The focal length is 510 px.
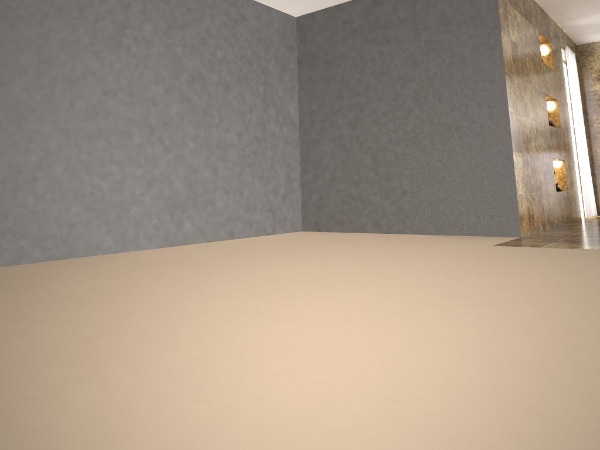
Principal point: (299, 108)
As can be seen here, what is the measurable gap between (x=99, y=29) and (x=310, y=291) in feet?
9.33

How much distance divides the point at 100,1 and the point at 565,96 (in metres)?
5.56

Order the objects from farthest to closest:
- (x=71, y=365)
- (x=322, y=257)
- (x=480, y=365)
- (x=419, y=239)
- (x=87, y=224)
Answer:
(x=419, y=239)
(x=87, y=224)
(x=322, y=257)
(x=71, y=365)
(x=480, y=365)

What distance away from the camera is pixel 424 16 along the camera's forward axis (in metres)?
5.01

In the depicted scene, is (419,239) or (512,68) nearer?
(419,239)

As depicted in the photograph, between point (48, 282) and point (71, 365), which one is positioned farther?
point (48, 282)

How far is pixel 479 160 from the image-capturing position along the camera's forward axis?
178 inches

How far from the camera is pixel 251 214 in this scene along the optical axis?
5056 mm

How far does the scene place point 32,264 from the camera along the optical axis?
131 inches

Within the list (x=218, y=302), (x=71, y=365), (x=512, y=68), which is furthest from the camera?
(x=512, y=68)

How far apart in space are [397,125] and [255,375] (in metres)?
4.07

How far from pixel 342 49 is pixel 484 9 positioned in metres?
1.56

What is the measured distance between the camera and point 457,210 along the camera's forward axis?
4578 millimetres

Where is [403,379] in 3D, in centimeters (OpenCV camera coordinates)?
(23, 59, 110)

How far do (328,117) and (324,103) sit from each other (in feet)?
0.56

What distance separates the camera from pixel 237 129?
5.06 m

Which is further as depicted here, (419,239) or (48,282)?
(419,239)

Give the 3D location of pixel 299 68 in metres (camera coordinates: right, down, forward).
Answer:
(-0.01, -0.47, 5.94)

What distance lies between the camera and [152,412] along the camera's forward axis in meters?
0.97

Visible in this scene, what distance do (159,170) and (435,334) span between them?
324 centimetres

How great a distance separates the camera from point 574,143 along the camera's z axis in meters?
7.26

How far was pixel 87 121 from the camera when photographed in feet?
12.5

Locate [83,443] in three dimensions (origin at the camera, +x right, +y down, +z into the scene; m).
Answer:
(-0.36, 0.56, 0.85)
